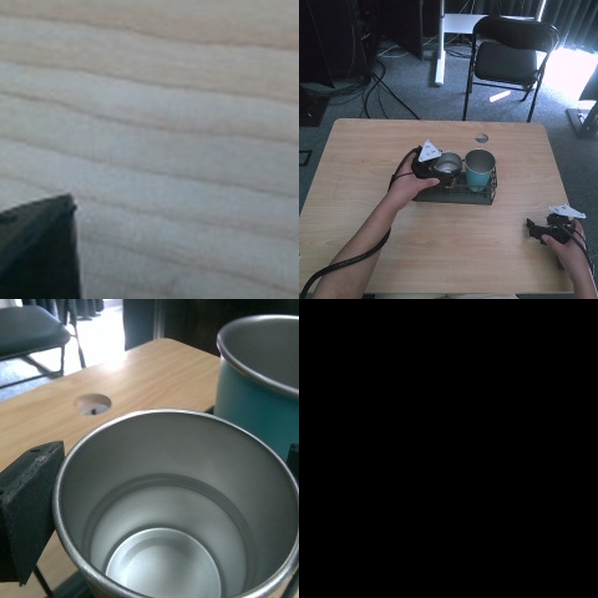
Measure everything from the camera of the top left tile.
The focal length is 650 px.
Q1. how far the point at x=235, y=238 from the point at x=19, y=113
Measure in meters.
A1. I get 0.050 m.

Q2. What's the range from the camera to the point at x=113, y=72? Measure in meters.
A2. The point at x=113, y=72 sits about 0.133 m away.

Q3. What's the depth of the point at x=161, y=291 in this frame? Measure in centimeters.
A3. 10.6 cm or so.

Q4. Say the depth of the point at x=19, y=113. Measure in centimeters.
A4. About 13.1 cm.

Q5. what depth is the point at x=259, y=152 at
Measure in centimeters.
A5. Around 11.7 cm.

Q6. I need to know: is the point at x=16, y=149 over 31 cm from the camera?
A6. No

